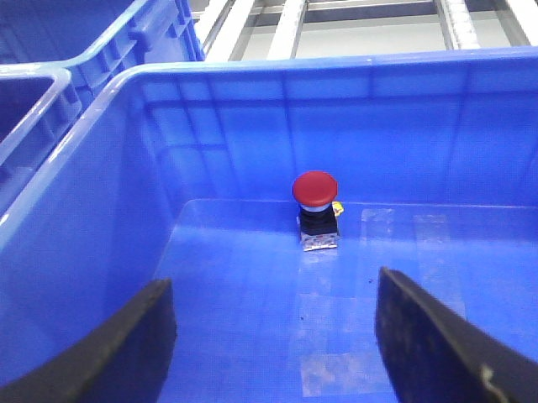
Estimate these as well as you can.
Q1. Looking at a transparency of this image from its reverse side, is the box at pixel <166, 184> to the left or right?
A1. right

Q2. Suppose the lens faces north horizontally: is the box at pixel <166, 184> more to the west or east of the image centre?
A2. west

